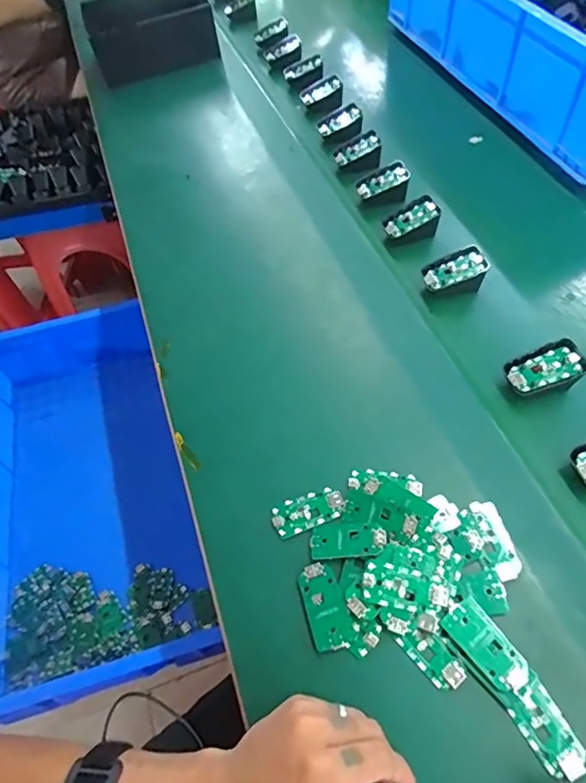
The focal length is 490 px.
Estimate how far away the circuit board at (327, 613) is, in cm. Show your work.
Edges: (316, 562), (339, 650)
Physical size ~ 7.2 cm
Apparent size = sqrt((339 - 316)**2 + (650 - 562)**2) = 91 px
Distance from the camera = focal length * physical size / apparent size = 490 * 7.2 / 91 = 38.8 cm
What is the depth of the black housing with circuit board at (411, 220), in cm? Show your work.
Edges: (383, 228), (441, 212)
Physical size ~ 7.6 cm
Apparent size = sqrt((441 - 383)**2 + (228 - 212)**2) = 60 px
Distance from the camera = focal length * physical size / apparent size = 490 * 7.6 / 60 = 62.1 cm
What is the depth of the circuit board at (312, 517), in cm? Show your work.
Edges: (271, 525), (342, 496)
Physical size ~ 6.8 cm
Apparent size = sqrt((342 - 271)**2 + (525 - 496)**2) = 77 px
Distance from the camera = focal length * physical size / apparent size = 490 * 6.8 / 77 = 43.3 cm
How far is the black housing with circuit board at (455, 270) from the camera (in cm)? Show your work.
Edges: (424, 287), (488, 262)
Physical size ~ 8.1 cm
Apparent size = sqrt((488 - 424)**2 + (287 - 262)**2) = 69 px
Distance from the camera = focal length * physical size / apparent size = 490 * 8.1 / 69 = 57.5 cm
